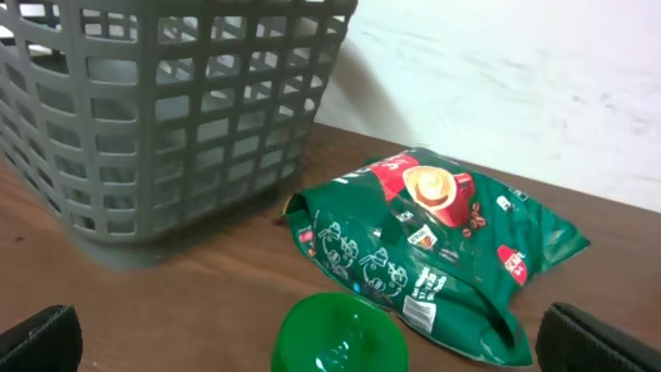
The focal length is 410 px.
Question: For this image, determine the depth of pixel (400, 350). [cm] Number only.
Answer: 20.2

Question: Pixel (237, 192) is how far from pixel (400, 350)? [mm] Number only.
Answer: 191

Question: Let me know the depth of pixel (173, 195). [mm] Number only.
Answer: 277

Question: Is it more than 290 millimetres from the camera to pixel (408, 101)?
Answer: Yes.

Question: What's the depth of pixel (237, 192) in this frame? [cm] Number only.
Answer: 33.7

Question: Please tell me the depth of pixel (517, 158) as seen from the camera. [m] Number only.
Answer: 0.624

